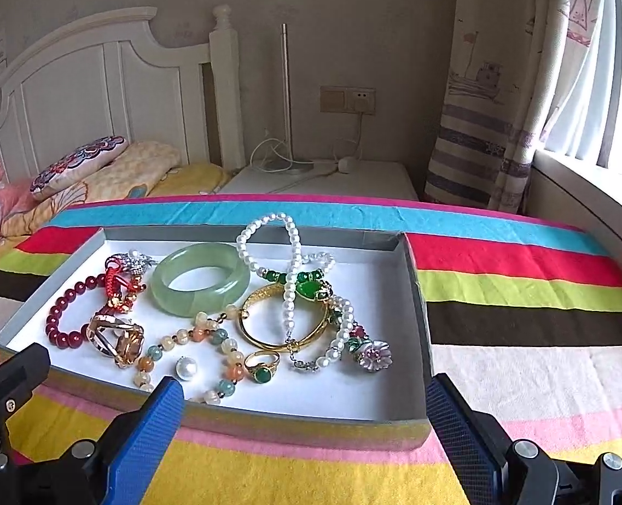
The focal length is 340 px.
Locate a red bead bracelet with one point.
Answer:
(71, 313)

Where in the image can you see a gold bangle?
(282, 333)

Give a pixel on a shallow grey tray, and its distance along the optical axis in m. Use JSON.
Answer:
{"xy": [304, 426], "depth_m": 0.131}

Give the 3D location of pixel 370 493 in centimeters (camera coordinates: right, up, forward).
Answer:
(2.8, -10.8, 12.3)

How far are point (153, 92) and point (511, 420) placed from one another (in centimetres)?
126.5

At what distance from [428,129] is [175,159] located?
2.765 feet

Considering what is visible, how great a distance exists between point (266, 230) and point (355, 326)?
118mm

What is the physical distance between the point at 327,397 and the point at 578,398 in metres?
0.168

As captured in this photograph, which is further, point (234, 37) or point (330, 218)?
point (234, 37)

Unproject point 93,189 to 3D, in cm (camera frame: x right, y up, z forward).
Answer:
(-59.4, 19.0, 78.3)

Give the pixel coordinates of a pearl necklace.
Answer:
[291,271]

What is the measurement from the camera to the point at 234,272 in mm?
240

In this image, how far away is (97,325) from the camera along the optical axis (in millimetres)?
186

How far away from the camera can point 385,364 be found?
0.175 m

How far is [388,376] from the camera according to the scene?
18.0 centimetres

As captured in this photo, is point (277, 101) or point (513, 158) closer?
point (513, 158)

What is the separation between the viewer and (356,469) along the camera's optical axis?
0.441 ft

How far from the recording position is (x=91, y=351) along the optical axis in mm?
193

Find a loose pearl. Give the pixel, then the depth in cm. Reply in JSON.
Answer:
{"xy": [185, 366], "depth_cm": 17.7}

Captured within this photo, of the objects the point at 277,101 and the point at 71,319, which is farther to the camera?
the point at 277,101

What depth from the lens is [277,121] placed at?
1052 millimetres

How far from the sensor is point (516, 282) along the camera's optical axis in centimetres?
26.2

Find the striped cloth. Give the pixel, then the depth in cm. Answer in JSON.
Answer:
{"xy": [550, 313], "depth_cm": 22.4}
